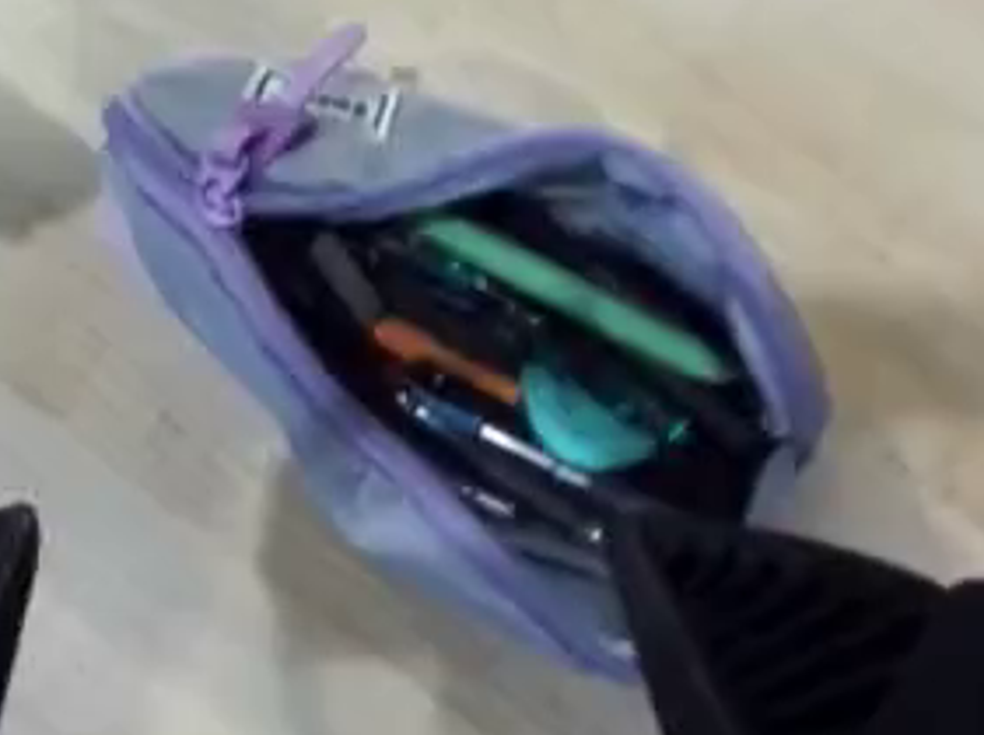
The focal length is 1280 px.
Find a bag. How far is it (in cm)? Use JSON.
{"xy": [218, 257], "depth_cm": 30.9}
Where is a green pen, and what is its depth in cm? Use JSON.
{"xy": [576, 306], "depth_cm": 34.5}
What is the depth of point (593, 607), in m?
0.312
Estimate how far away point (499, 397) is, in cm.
35.8
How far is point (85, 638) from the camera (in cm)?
41.5
